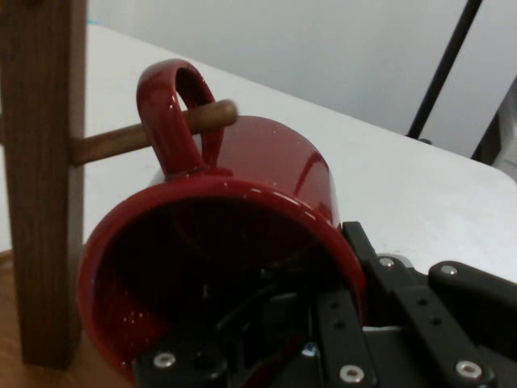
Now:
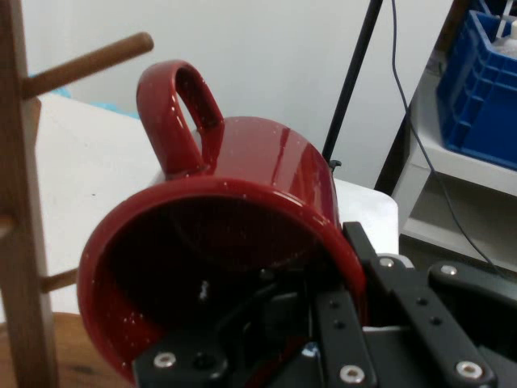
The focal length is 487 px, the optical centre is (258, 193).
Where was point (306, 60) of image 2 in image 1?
[390, 29]
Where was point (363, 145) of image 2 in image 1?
[447, 134]
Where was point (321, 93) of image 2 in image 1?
[404, 70]
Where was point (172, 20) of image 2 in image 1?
out of view
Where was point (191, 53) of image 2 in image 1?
[259, 18]
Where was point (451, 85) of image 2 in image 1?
out of view
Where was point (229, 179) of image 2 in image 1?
moved
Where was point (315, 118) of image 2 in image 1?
[393, 99]
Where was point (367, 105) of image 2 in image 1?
[458, 85]
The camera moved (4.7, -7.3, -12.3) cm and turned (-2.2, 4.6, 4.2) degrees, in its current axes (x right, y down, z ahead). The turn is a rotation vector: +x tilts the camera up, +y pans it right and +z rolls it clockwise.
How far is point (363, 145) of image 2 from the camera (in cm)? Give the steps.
Same point in image 1: (447, 134)
Lens distortion: small
Corrected for the turn = (447, 134) rotated by (2.2, -4.6, -4.2) degrees = (399, 105)
Parallax in y = 105 − 145 = -40 px
Pixels from centre = 105 − 193 = -88 px
Depth = (focal length × move down − pixels from centre × move ahead) ÷ parallax = (487 × (-7.3) − (-88) × (-12.3)) ÷ (-40) = (-3555.1 − 1082.4) ÷ (-40) = -4637.5 ÷ (-40) = 115.9 cm
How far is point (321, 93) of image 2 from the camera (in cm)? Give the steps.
Same point in image 1: (404, 70)
Lens distortion: small
Corrected for the turn = (404, 70) rotated by (2.2, -4.6, -4.2) degrees = (354, 44)
Parallax in y = 44 − 93 = -49 px
Pixels from centre = 44 − 193 = -149 px
Depth = (focal length × move down − pixels from centre × move ahead) ÷ parallax = (487 × (-7.3) − (-149) × (-12.3)) ÷ (-49) = (-3555.1 − 1832.7) ÷ (-49) = -5387.8 ÷ (-49) = 110.0 cm
